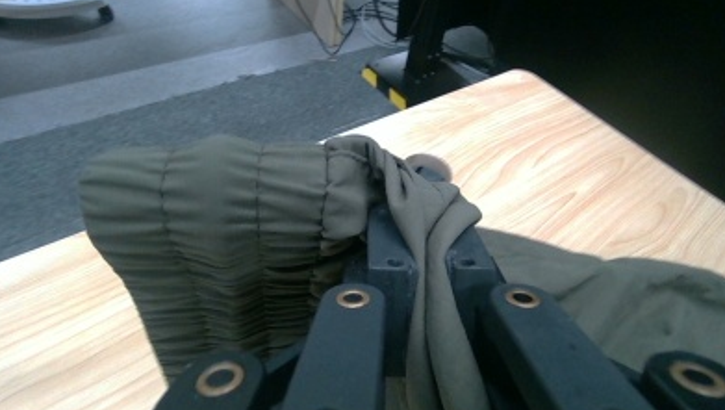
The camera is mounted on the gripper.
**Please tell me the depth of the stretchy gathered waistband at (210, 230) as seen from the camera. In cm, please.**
around 9.9 cm

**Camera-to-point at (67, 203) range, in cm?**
around 102.5 cm

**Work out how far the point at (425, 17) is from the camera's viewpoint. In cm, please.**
around 133.9 cm

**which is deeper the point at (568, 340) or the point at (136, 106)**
the point at (136, 106)

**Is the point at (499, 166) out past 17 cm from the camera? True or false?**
true

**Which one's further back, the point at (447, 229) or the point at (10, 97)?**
the point at (10, 97)

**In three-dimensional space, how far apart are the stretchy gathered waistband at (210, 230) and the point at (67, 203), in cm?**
around 116.3 cm

